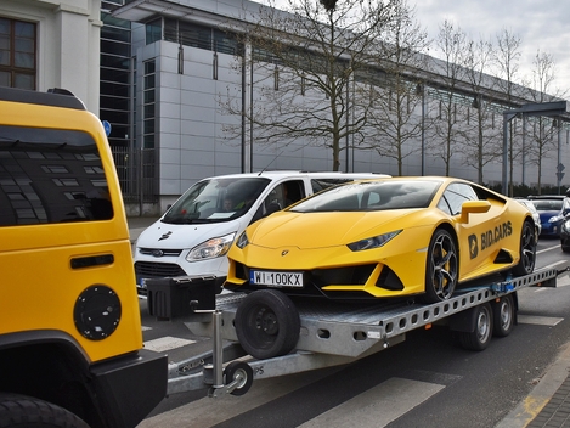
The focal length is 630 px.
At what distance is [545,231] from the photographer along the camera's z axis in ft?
69.3

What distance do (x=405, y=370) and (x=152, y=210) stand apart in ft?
76.7

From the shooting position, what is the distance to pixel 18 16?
22.1 metres

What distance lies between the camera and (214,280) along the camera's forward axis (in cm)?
422

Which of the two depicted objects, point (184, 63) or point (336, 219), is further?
point (184, 63)

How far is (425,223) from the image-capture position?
17.8 ft

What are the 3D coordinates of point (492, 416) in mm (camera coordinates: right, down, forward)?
(1592, 1551, 4745)

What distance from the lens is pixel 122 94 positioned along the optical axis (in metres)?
31.6

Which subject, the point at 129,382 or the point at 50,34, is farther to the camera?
the point at 50,34

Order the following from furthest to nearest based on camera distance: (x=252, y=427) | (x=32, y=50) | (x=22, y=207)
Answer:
(x=32, y=50), (x=252, y=427), (x=22, y=207)

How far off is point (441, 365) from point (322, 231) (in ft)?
6.38

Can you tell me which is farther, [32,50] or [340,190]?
[32,50]

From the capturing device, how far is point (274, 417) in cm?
479

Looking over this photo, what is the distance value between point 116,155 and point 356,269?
22626mm

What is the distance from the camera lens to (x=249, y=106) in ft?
101

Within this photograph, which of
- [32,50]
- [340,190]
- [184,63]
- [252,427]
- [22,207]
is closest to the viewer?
[22,207]

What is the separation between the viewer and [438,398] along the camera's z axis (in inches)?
203

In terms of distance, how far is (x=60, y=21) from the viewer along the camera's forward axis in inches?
893

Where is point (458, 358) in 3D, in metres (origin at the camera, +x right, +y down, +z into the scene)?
(1.76, 1.46, 6.31)

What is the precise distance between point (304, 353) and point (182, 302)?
106cm

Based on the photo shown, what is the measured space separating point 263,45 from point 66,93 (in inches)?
819

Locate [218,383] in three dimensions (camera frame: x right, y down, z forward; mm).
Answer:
(-399, 1016, 3805)

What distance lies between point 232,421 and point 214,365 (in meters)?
1.16
